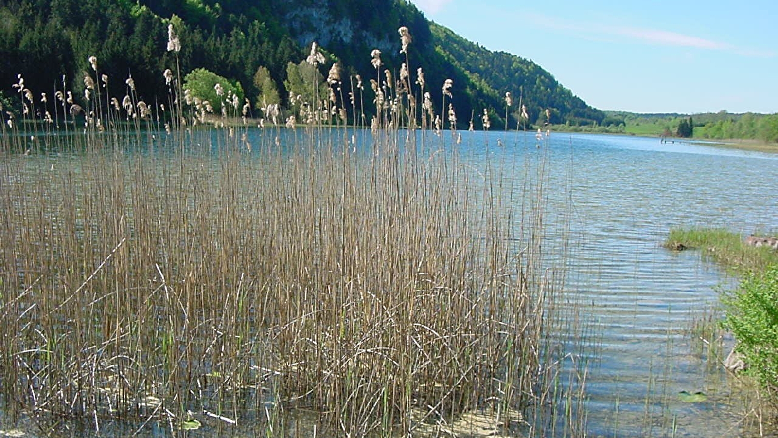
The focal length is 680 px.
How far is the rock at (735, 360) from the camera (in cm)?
579.7
